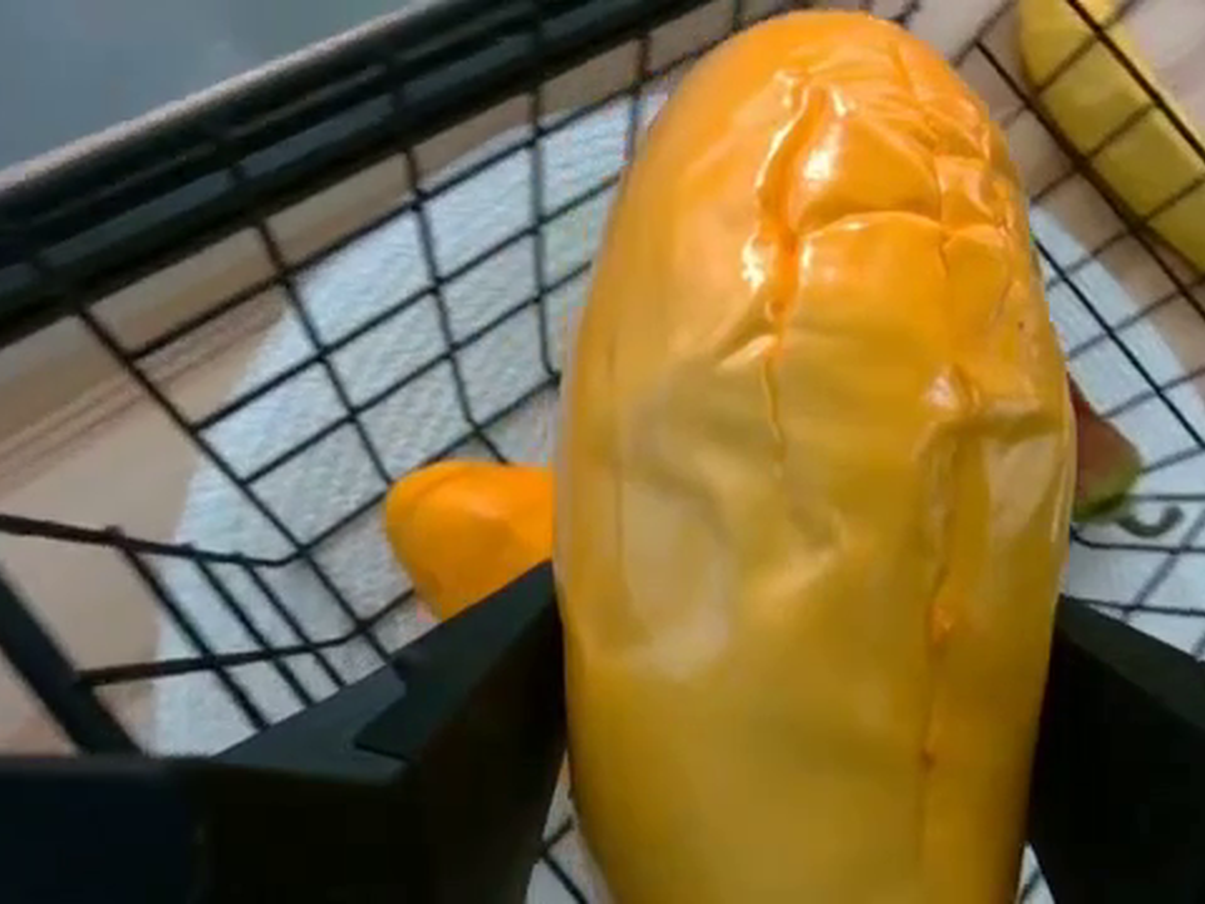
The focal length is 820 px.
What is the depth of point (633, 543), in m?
0.074
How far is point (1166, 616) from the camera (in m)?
0.293
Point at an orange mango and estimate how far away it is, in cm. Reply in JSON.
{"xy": [812, 453], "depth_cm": 6.8}
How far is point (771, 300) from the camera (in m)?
0.070
